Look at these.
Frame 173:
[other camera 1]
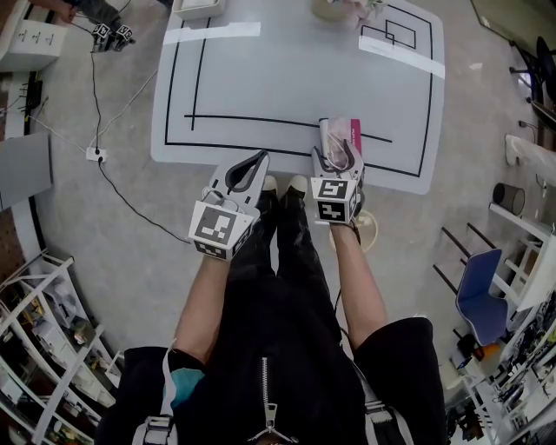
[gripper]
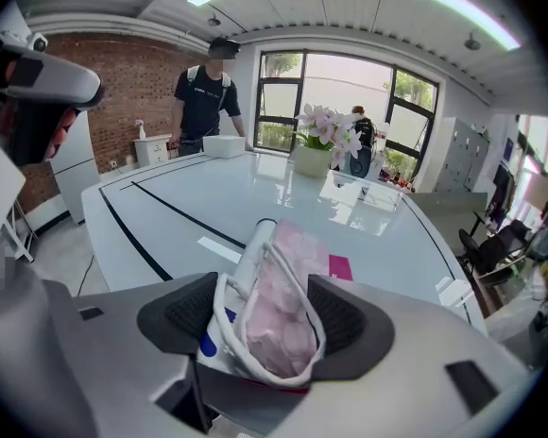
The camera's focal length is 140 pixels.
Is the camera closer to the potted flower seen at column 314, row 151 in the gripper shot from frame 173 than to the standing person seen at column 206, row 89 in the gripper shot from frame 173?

yes

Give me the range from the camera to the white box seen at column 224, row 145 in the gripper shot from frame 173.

It's roughly 17.0 in from the lens.

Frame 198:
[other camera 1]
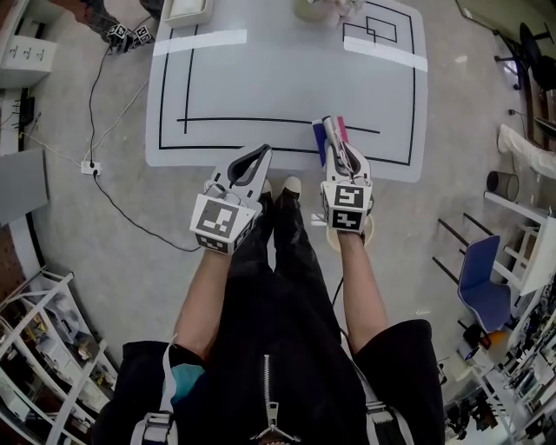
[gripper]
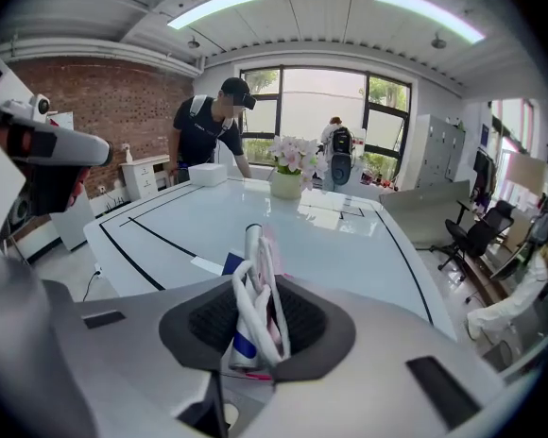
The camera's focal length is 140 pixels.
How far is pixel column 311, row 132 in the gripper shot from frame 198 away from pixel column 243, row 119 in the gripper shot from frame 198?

Roughly 60.7 in.

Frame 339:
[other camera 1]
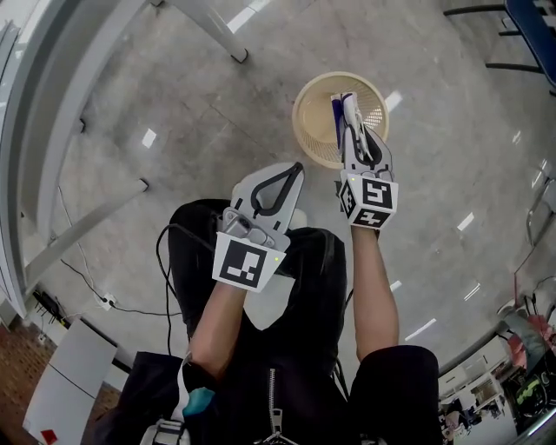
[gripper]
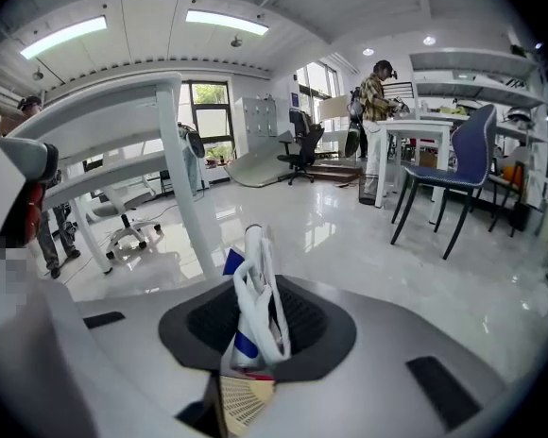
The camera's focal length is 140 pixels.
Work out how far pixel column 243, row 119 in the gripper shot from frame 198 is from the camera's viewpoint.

I'd estimate 107.5 in.

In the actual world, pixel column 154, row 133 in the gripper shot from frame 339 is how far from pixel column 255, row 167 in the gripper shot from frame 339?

Around 93.4 in, point to point.

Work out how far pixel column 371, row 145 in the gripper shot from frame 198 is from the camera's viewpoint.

Close to 93.3 in.

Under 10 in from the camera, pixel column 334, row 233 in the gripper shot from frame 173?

yes

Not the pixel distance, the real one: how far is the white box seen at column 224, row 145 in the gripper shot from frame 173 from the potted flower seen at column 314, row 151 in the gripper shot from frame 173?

Somewhere around 11.7 in.

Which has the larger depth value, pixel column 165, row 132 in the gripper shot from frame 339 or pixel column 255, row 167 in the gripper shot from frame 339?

Pixel column 255, row 167 in the gripper shot from frame 339 is more distant.

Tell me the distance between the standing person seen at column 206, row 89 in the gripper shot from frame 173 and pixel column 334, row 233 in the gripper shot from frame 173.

Best guess: 49.2 in.

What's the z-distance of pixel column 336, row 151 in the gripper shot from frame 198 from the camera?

Roughly 73.0 in from the viewpoint.

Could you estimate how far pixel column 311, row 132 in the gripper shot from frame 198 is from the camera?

About 101.6 in from the camera.

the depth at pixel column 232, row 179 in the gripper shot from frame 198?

About 24.1 in from the camera.

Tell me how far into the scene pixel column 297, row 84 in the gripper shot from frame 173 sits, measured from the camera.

Around 83.1 in.

